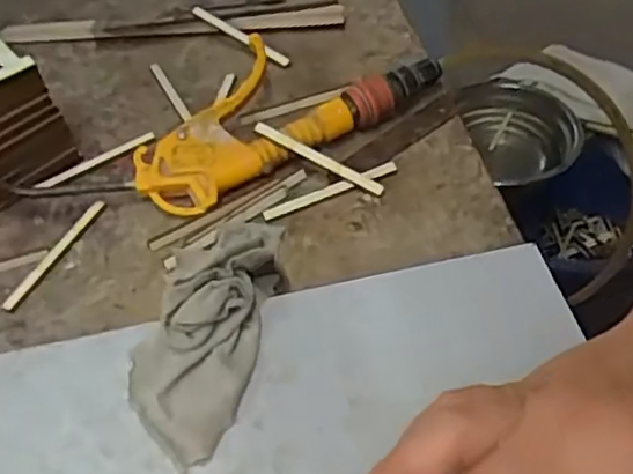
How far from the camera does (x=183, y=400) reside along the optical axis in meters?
0.319

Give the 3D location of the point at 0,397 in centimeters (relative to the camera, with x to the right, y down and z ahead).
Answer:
(-14.2, 7.2, 33.4)

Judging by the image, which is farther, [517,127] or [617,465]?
[517,127]

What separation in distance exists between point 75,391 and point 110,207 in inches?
4.87

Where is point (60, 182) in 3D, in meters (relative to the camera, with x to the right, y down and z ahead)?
(-0.153, -0.033, 0.440)

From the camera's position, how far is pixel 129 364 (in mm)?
334

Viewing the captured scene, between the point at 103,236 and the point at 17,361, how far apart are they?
0.290 feet

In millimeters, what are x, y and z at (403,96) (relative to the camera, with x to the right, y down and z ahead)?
(52, -85, 440)

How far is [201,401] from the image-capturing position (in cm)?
31.7

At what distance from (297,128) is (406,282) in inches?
4.78

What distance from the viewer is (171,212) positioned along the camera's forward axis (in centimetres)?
40.7

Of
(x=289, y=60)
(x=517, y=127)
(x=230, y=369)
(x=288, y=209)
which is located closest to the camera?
(x=230, y=369)

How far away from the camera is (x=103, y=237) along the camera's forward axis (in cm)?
40.7

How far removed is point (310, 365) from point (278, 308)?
0.034 meters

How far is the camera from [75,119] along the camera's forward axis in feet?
1.578

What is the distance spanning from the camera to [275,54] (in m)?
0.494

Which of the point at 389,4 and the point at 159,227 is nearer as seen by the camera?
the point at 159,227

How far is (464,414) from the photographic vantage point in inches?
10.01

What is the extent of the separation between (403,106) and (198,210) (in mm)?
141

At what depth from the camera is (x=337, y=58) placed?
49.7 centimetres

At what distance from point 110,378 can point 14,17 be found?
1.246 feet

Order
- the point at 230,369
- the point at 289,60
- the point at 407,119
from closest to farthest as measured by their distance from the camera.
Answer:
the point at 230,369 < the point at 407,119 < the point at 289,60

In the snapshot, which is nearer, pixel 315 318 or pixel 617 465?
pixel 617 465
